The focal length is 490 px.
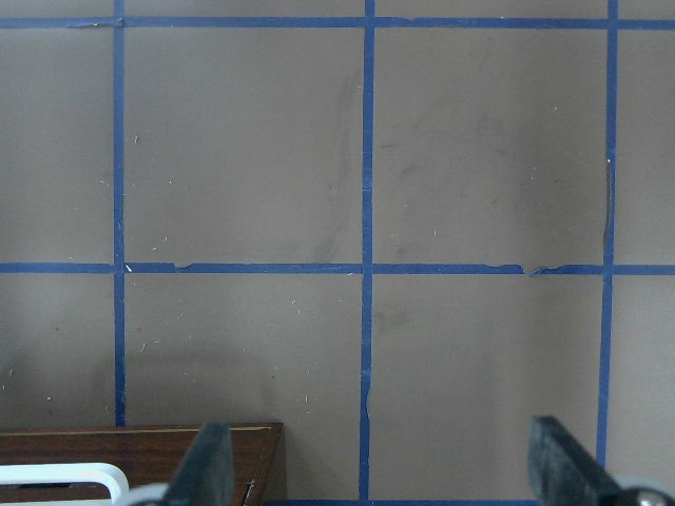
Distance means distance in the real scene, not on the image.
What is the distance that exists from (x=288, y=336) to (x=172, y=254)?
0.14m

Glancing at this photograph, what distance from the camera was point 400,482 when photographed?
1.615 feet

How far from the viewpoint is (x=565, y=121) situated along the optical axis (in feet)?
1.56

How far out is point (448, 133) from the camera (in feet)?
1.56

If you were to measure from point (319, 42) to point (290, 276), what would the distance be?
228 millimetres

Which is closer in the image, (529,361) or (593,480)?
(593,480)

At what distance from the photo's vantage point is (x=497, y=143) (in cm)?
47.8

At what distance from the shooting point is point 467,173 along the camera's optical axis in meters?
0.48

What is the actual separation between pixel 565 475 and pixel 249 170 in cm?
40.8

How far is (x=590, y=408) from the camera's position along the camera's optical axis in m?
0.49

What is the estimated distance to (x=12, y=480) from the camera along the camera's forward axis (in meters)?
0.35

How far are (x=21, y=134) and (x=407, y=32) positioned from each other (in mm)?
388

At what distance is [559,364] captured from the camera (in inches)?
19.20

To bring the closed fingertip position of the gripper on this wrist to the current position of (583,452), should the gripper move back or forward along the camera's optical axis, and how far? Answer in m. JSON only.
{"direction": "back", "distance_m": 0.038}

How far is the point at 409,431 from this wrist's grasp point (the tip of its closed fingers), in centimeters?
35.6

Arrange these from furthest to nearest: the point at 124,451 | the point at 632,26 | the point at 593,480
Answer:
the point at 632,26, the point at 124,451, the point at 593,480

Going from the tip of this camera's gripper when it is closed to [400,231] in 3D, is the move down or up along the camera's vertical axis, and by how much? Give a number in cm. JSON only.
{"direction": "up", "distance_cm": 8.0}

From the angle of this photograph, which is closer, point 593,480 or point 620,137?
point 593,480

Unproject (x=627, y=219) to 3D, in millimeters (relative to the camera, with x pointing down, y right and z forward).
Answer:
(-34, 284, 482)

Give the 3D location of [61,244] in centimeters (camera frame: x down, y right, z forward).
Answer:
(-1.0, -27.2, 48.0)

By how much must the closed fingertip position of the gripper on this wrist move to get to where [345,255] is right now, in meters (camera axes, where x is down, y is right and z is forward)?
(-0.057, -0.006, 0.322)

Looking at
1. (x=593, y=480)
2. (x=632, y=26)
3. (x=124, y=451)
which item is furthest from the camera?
(x=632, y=26)

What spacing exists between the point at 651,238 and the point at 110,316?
0.54 m

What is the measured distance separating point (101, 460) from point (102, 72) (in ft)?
1.18

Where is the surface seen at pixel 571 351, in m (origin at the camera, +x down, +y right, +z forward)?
(0.097, 0.231, 0.487)

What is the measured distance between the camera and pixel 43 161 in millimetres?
476
